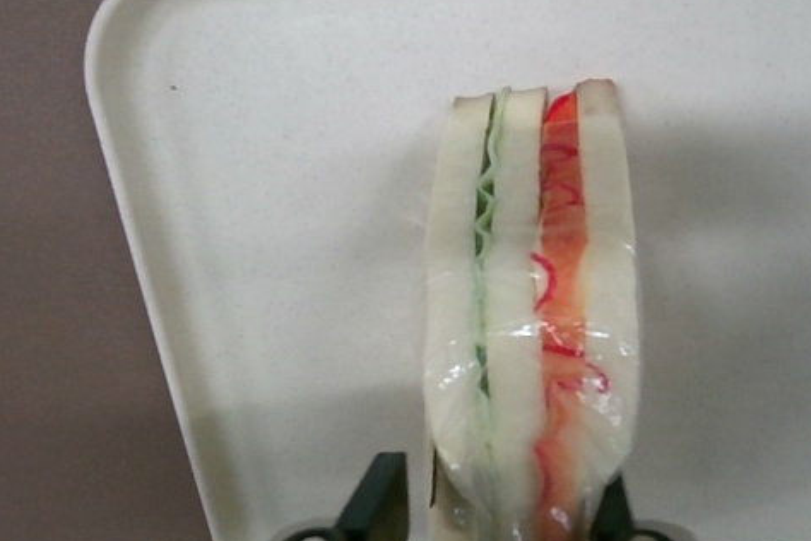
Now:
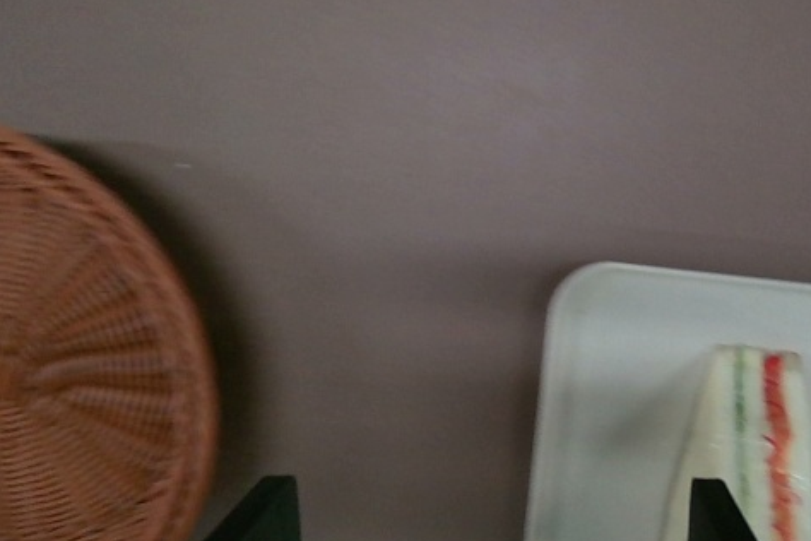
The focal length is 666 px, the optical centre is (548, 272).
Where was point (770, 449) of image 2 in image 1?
[544, 282]
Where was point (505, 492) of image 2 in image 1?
[169, 444]
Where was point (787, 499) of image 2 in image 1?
[575, 382]
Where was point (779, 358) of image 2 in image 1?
[574, 97]
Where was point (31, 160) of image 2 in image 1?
out of view
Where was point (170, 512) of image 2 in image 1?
out of view
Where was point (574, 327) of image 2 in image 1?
[168, 123]
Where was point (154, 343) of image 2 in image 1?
out of view
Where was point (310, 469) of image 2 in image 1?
out of view
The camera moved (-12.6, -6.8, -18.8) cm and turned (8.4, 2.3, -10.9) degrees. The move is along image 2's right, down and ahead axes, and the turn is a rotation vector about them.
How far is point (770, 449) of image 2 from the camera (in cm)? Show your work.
In image 1: (544, 282)
Lens distortion: small
Without the rotation = (544, 282) rotated by (-8.4, -2.3, 10.9) degrees = (506, 377)
Disparity in x = 506 - 770 = -264 px
Pixels from centre = 506 - 548 = -42 px
Depth = (focal length · move right - pixels from centre · move ahead) / disparity = (666 · (-12.6) - (-42) · (-18.8)) / (-264) = (-8391.6 - 789.6) / (-264) = -9181.2 / (-264) = 34.8 cm
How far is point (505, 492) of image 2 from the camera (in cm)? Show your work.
In image 1: (169, 444)
Lens distortion: small
Without the rotation = (169, 444) rotated by (-8.4, -2.3, 10.9) degrees = (78, 474)
Disparity in x = 78 - 505 = -427 px
Pixels from centre = 78 - 548 = -470 px
Depth = (focal length · move right - pixels from centre · move ahead) / disparity = (666 · (-12.6) - (-470) · (-18.8)) / (-427) = (-8391.6 - 8836) / (-427) = -17227.6 / (-427) = 40.3 cm
